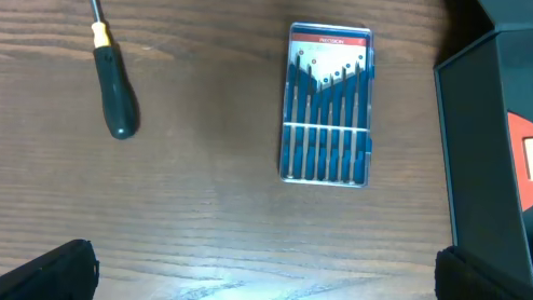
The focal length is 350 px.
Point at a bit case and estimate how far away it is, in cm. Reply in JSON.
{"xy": [326, 105], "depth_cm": 28.9}
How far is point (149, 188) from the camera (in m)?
0.28
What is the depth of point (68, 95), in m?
0.29
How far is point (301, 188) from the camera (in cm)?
28.8
